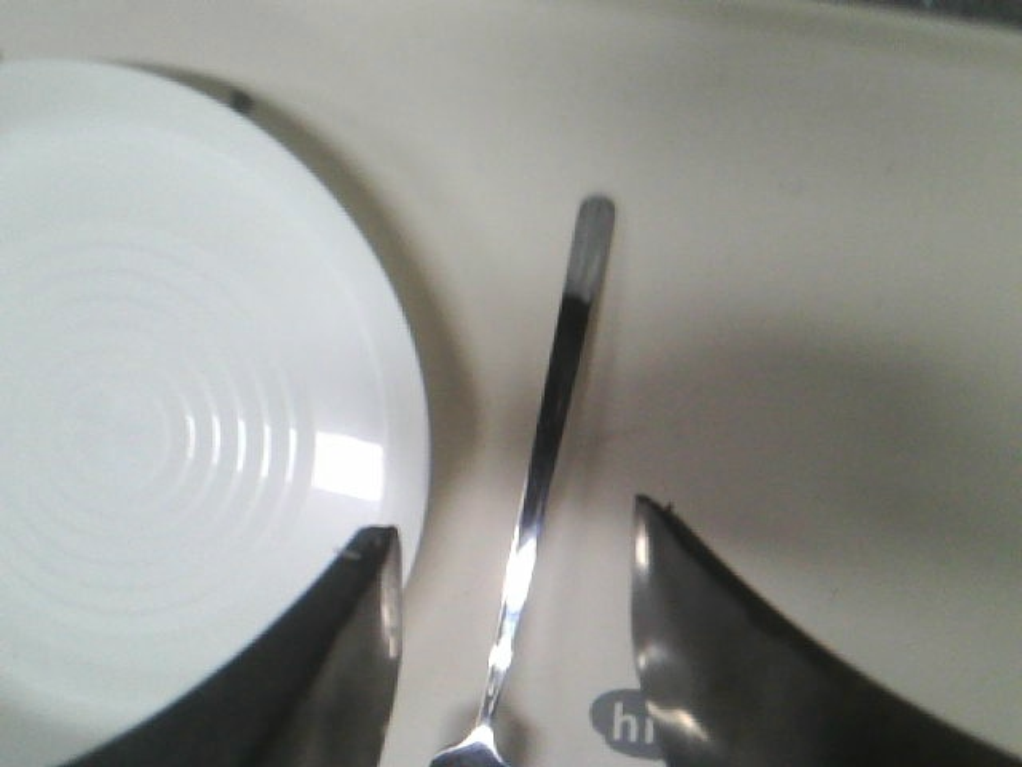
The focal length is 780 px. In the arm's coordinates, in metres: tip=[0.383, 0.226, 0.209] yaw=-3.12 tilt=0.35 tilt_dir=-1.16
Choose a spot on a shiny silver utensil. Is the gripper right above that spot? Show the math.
Shiny silver utensil: at (562, 366)
Where the gripper would land: (569, 475)
Gap right in the image ≈ -0.001 m
Gap up in the image ≈ 0.029 m
Image right, in the arm's axes = (cos(yaw), sin(yaw)) = (cos(-3.12), sin(-3.12)) = (-1.000, -0.022)
Image up, in the arm's axes = (-sin(yaw), cos(yaw)) = (0.022, -1.000)
Move = gap right · image right + gap up · image up = -0.001 · (-1.000, -0.022) + 0.029 · (0.022, -1.000) = (0.002, -0.029) m
New position = tip + move = (0.383, 0.226) + (0.002, -0.029) = (0.385, 0.197) m
Distance to move = √(0.002² + (-0.029)²) = 0.029 m
Lined up (within 0.02 m)? 0.029 ≥ 0.02, so no
